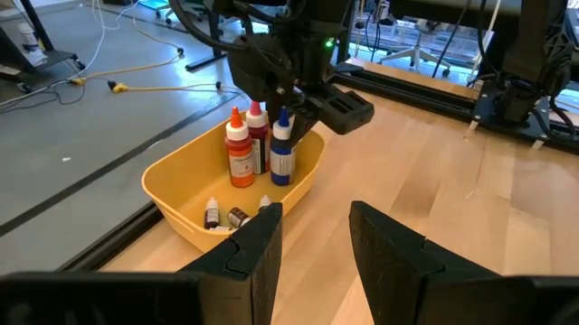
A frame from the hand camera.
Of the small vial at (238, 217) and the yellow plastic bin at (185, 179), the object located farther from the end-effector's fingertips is the yellow plastic bin.
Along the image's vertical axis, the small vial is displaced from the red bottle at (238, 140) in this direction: down.
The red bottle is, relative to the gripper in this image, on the left.
